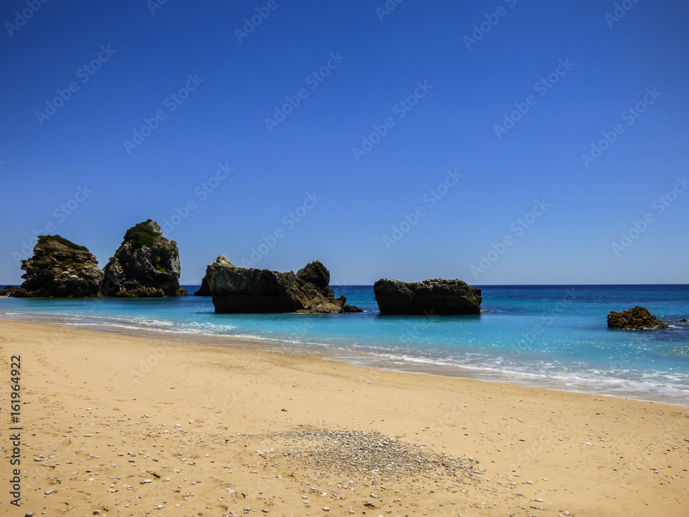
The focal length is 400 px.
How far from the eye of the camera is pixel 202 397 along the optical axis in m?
7.92

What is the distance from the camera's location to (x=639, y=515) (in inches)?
175

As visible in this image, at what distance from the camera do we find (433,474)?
16.2ft

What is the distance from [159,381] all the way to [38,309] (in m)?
38.8

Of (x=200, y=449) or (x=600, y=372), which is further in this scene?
(x=600, y=372)

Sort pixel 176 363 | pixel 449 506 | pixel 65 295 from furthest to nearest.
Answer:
1. pixel 65 295
2. pixel 176 363
3. pixel 449 506

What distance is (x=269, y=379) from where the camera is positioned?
1005 centimetres

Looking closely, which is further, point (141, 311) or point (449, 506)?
point (141, 311)

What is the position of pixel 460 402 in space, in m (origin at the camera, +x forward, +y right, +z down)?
(8.38, 2.41, 3.00)

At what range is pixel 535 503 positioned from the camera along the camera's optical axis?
4500 mm

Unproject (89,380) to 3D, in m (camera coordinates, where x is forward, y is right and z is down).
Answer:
(8.55, -5.41, 2.58)

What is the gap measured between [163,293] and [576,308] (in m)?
68.9

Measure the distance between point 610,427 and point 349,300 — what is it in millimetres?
66107

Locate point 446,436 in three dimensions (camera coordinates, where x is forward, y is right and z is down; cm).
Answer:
(639, 161, 282)

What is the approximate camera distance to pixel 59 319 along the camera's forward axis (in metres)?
28.9

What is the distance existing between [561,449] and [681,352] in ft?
45.1

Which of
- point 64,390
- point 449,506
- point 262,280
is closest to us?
point 449,506

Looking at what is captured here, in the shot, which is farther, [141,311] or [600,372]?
[141,311]

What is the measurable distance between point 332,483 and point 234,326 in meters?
23.4

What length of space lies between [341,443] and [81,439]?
3.37m

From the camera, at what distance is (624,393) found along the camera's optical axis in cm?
970

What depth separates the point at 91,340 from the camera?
624 inches

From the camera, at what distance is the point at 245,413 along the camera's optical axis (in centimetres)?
711
